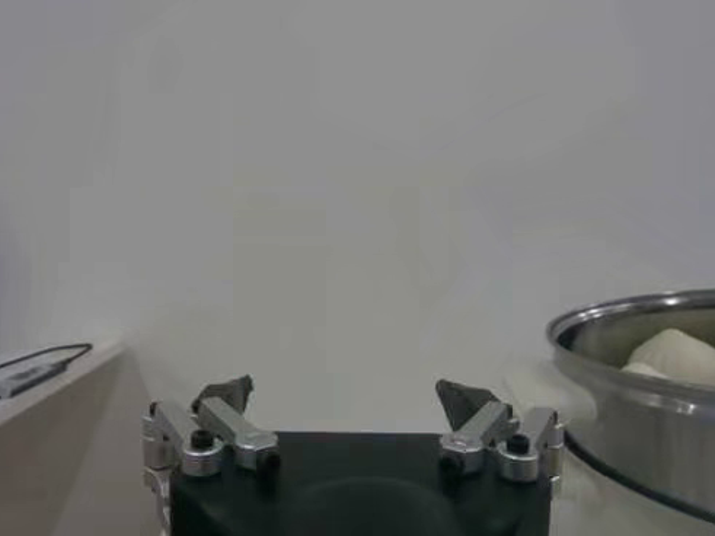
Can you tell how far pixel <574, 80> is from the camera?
650 millimeters
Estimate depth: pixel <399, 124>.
651 millimeters
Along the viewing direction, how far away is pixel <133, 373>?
679 millimeters
